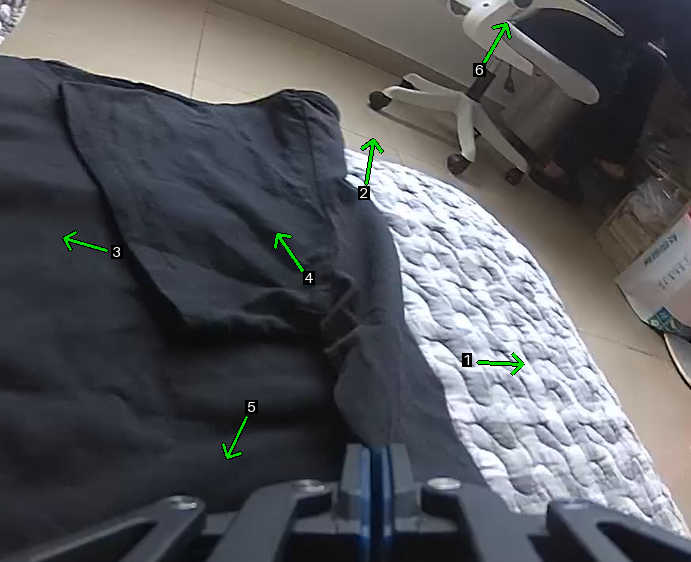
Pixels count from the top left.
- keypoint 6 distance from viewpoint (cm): 147
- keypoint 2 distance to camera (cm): 160
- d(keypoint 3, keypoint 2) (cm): 144
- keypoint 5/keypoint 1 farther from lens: keypoint 1
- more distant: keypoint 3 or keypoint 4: keypoint 4
